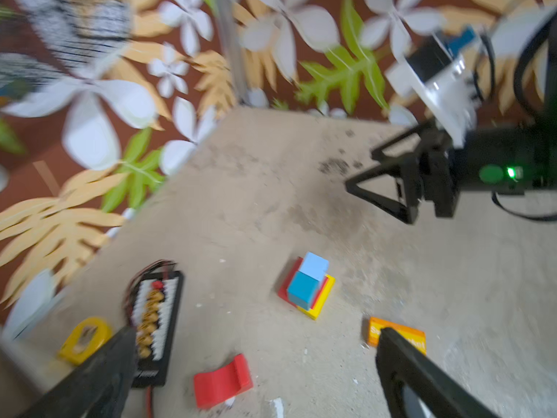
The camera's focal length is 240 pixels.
Hey, quick question: would the light blue block located at 302,289 be too wide for the gripper if the fingers open to 7 centimetres?
Answer: Nope
For the yellow block located at 314,312 to end up at the red block located at 220,385, does it shift right or left?
Answer: Left
From the red block located at 220,385, in which camera directions and by how much does the light blue block located at 302,289 lie? Left/right, up/down, forward/back please.
Answer: 10.0 centimetres to the right; 9.7 centimetres up; 2.0 centimetres forward
Toward the red block located at 220,385, does the yellow block located at 314,312 need to move up or down in the image?
Answer: Down
